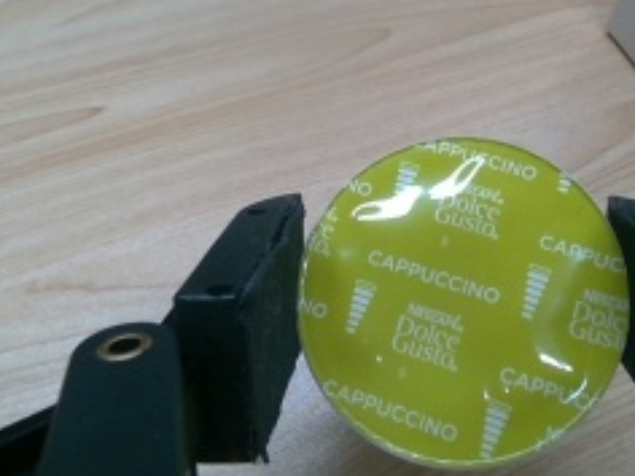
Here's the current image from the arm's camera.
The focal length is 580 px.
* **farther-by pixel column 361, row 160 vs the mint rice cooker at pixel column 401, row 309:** Not visible
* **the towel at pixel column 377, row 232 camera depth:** No towel visible
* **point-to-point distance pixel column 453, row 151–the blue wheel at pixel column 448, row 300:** No blue wheel in view
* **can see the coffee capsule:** Yes
